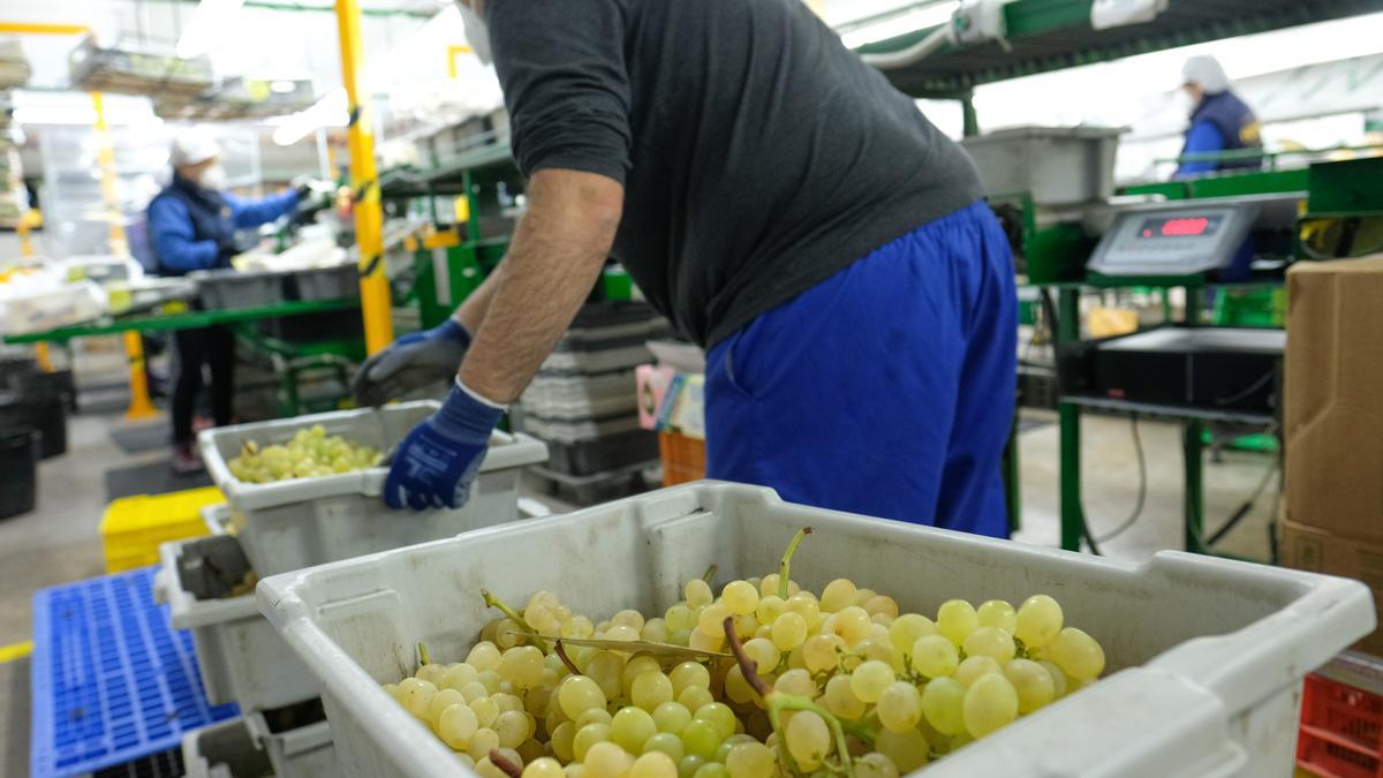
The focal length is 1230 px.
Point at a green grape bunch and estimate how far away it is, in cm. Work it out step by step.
Position in the image: (302, 457)
Endpoints: (228, 463), (378, 452)
Span in pixels = √((378 − 228)² + (463 − 452)²) = 150 px
True span ≈ 26.0 cm
Distance = focal length × true span / span in pixels = 1230 × 26.0 / 150 = 213.2 cm
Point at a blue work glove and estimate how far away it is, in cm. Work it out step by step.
Position in the image: (443, 453)
Endpoints: (399, 508), (484, 399)
Span in pixels = √((484 − 399)² + (508 − 399)²) = 138 px
True span ≈ 19.7 cm
Distance = focal length × true span / span in pixels = 1230 × 19.7 / 138 = 175.6 cm
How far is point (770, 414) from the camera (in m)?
1.90
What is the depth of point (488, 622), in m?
1.22
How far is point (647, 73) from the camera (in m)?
1.85
